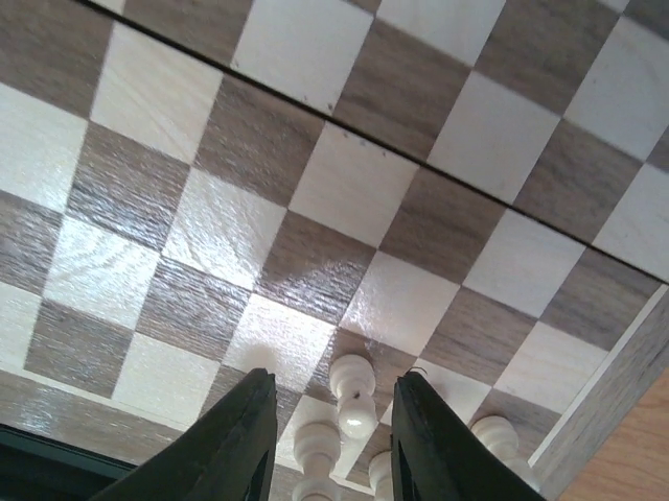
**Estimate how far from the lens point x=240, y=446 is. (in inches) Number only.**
2.4

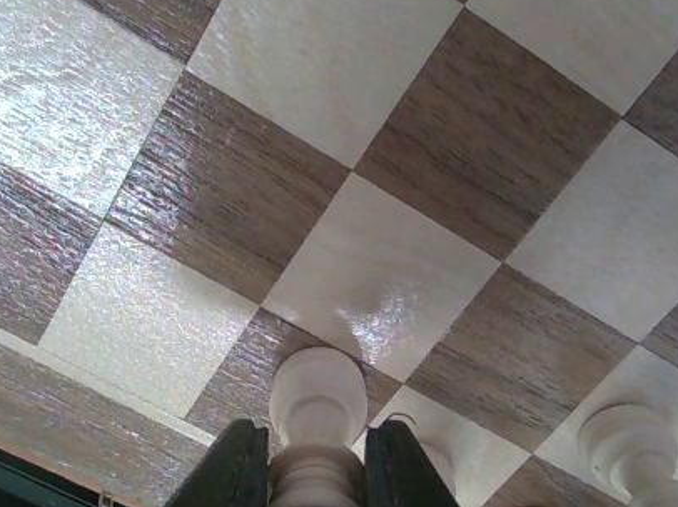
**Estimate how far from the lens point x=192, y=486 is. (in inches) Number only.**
2.7

